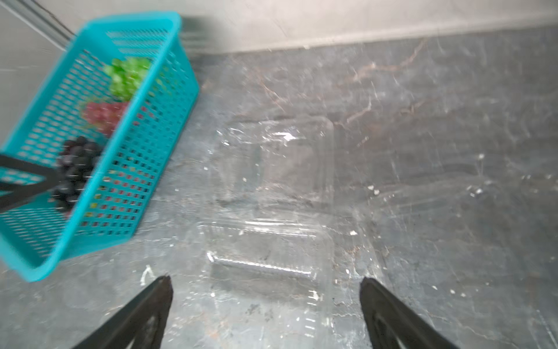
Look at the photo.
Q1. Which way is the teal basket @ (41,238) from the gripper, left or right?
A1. left

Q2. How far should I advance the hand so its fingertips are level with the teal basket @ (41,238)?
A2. 13.6cm

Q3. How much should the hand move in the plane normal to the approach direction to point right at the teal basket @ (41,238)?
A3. left by 30.9cm and down by 10.1cm

